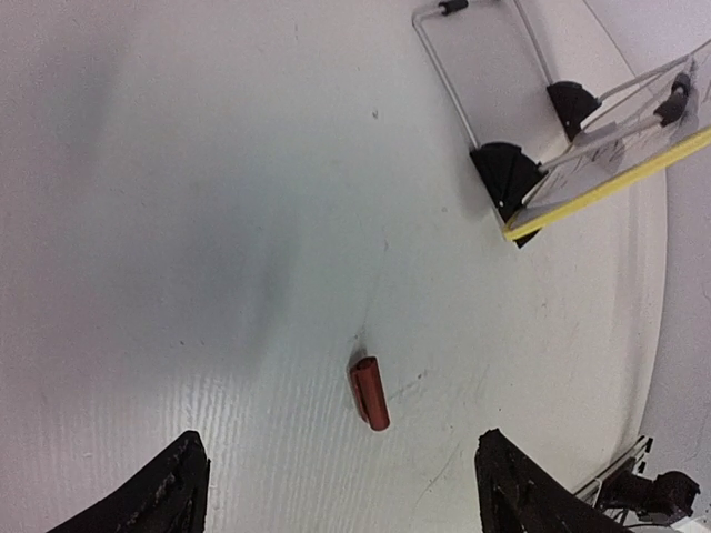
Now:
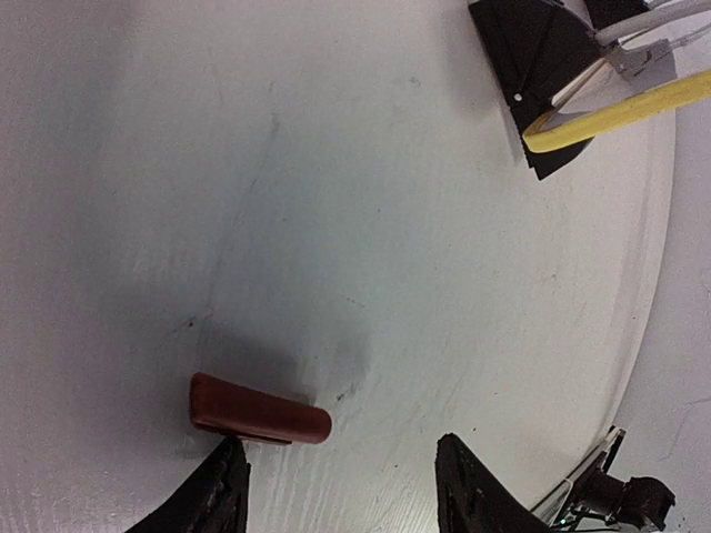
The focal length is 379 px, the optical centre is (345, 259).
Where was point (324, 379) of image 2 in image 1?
[412, 365]
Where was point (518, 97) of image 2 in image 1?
[501, 203]
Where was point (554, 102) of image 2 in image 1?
[523, 202]
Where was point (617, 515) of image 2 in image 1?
[646, 507]
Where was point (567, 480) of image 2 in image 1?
[596, 479]
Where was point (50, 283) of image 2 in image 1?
[299, 321]
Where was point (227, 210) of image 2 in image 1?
[370, 285]
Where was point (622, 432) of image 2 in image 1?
[650, 440]
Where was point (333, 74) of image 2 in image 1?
[407, 217]
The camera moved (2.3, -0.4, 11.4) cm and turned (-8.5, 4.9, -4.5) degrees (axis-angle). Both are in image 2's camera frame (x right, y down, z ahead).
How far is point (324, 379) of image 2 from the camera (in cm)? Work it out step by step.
In image 1: (412, 365)
Lens distortion: small
Without the rotation = (412, 365) rotated by (8.5, -4.9, 4.5) degrees = (371, 309)
Parallax in y = 309 − 379 = -70 px
Pixels from centre = 309 − 259 = 50 px
Depth = (focal length × move down − pixels from centre × move ahead) ÷ parallax = (379 × (-0.4) − 50 × 11.4) ÷ (-70) = (-151.6 − 570) ÷ (-70) = -721.6 ÷ (-70) = 10.3 cm
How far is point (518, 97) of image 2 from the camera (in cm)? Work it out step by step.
In image 1: (501, 203)
Lens distortion: too large to triangulate
Estimated depth ≈ 12.5 cm
